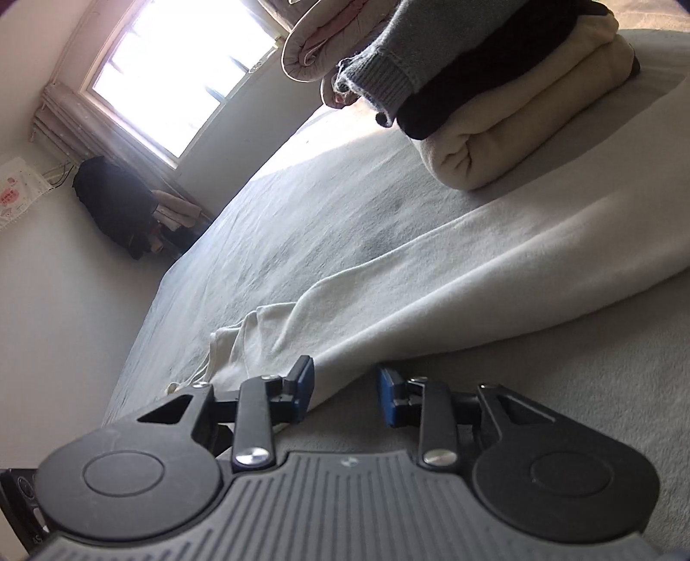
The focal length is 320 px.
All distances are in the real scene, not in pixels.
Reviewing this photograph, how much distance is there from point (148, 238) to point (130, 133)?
37.04 inches

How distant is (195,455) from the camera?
2.11 inches

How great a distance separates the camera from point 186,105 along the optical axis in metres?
2.088

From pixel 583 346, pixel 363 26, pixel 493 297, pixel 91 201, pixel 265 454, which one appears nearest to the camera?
pixel 265 454

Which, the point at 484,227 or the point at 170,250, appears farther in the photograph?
the point at 170,250

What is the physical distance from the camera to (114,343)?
1750mm

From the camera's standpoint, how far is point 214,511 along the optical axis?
0.136ft

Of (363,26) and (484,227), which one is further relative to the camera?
(363,26)

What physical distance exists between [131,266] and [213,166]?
1067mm

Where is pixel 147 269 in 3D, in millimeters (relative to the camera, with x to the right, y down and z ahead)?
(-1677, -147, 2332)

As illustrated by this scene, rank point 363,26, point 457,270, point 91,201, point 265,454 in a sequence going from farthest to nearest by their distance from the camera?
point 91,201 > point 363,26 > point 457,270 > point 265,454

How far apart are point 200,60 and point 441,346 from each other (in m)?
2.788

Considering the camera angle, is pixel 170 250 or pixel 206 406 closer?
pixel 206 406

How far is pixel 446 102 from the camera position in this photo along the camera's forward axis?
5.67 inches

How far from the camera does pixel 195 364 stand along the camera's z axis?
0.394 meters

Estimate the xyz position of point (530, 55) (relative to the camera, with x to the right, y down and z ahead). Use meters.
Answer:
(0.102, -0.127, 0.121)

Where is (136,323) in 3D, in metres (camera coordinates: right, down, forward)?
(-1.551, 0.269, 1.998)

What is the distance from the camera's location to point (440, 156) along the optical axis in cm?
16.2

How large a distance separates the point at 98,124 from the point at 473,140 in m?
3.015

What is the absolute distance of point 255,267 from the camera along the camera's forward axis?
0.434 meters

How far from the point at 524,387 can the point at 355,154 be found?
37.2 centimetres

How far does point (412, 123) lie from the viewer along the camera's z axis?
0.153 m

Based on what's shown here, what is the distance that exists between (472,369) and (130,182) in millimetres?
2697
